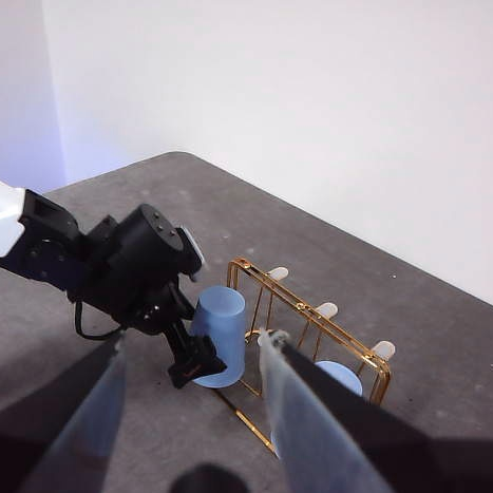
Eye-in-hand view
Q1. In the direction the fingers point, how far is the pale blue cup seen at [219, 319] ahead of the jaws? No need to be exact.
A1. 36 cm

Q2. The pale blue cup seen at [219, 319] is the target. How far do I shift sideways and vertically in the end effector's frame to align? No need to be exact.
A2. 2 cm to the right / 20 cm down

